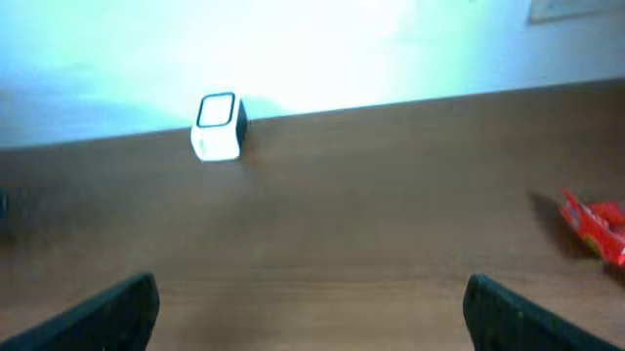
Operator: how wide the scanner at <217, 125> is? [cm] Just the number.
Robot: 10.6
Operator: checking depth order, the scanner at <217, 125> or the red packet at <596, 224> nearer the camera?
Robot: red packet
